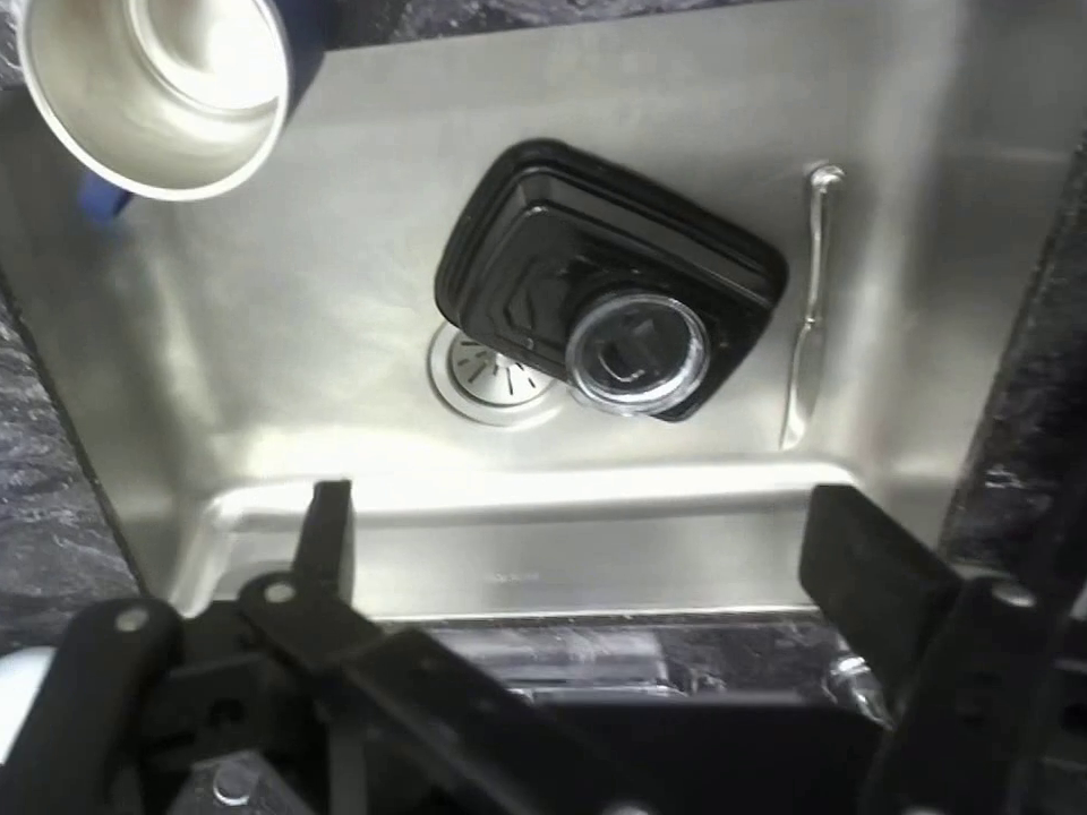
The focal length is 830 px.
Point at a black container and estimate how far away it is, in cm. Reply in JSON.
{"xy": [573, 236], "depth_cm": 52.3}
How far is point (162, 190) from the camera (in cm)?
30.8
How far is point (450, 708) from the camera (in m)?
0.09
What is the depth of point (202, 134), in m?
0.35
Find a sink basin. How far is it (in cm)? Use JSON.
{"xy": [231, 318], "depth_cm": 63.3}
